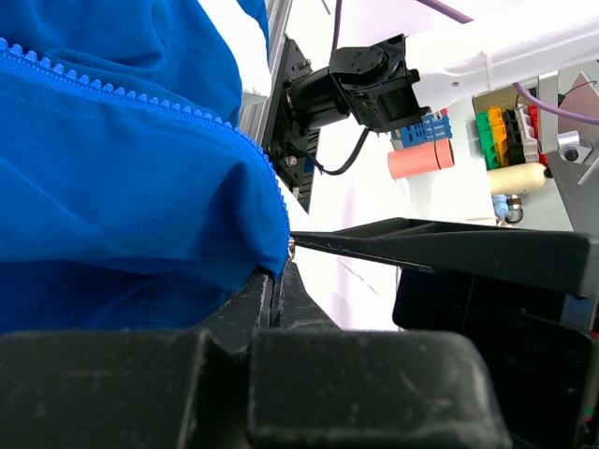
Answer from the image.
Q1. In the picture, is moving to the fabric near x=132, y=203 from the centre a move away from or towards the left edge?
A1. Towards

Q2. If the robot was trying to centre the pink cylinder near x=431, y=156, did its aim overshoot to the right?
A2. No

